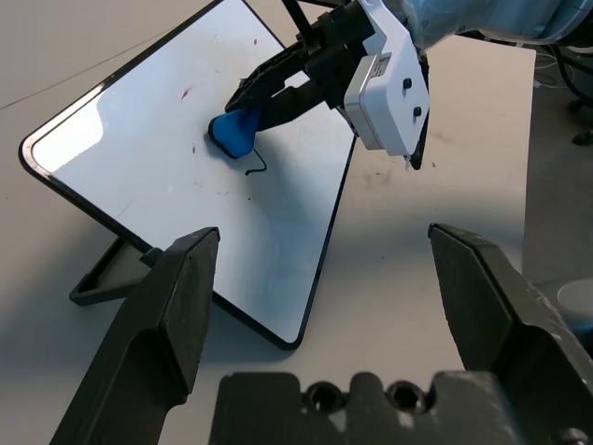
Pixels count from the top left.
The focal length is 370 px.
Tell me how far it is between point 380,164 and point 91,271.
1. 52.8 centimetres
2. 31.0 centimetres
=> 2. 31.0 centimetres
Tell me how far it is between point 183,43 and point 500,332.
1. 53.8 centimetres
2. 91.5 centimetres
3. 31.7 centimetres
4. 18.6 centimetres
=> 3. 31.7 centimetres
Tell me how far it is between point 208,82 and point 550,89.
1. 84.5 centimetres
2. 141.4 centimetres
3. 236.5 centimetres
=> 3. 236.5 centimetres
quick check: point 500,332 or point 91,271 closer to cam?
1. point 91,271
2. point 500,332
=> 2. point 500,332
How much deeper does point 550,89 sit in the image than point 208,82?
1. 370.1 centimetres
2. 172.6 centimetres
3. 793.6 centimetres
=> 2. 172.6 centimetres
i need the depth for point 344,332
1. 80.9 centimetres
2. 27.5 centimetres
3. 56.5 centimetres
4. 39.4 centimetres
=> 2. 27.5 centimetres
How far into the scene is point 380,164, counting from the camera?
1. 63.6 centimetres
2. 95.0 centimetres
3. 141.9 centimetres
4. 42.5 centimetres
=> 4. 42.5 centimetres
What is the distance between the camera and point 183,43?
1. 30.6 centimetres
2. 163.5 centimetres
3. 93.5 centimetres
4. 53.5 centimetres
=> 1. 30.6 centimetres
